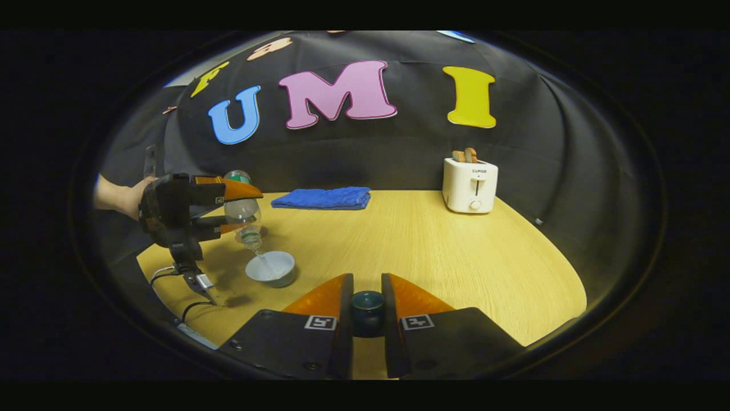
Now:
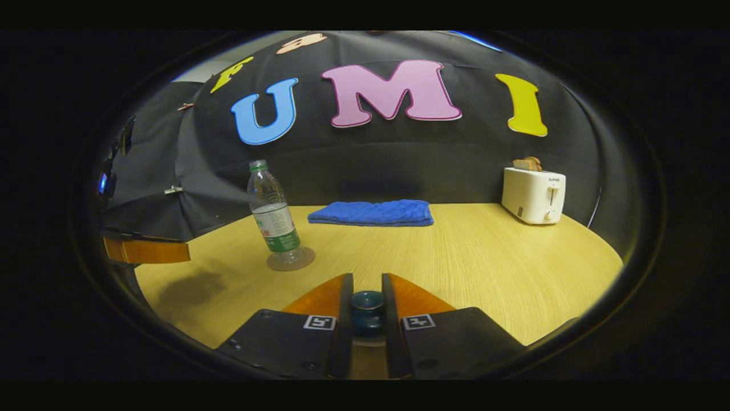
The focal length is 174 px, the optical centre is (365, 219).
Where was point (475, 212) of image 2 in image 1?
[411, 198]
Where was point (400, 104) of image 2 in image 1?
[341, 106]
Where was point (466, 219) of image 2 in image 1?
[396, 204]
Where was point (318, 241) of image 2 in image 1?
[273, 222]
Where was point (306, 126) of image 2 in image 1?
[269, 127]
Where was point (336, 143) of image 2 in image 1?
[292, 141]
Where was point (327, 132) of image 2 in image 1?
[284, 132]
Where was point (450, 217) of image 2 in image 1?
[384, 203]
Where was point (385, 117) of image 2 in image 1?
[329, 118]
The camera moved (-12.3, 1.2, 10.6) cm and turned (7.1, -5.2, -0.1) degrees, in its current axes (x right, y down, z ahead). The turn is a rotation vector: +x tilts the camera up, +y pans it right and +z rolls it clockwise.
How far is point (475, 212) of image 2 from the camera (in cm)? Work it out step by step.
Same point in image 1: (411, 198)
Lens distortion: too large to triangulate
Depth ≈ 41.9 cm
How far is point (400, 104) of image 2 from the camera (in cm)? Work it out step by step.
Same point in image 1: (341, 106)
Lens distortion: too large to triangulate
Depth ≈ 34.4 cm
